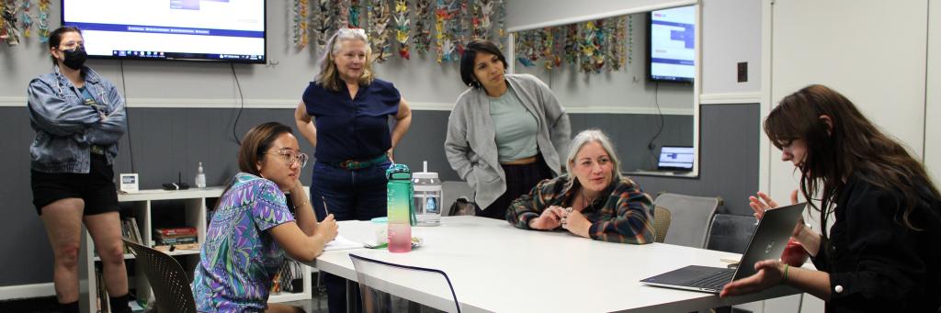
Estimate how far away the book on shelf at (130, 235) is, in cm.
439.1
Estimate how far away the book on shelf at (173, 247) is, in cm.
452.0
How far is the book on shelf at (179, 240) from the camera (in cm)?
455.5
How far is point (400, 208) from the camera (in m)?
2.428
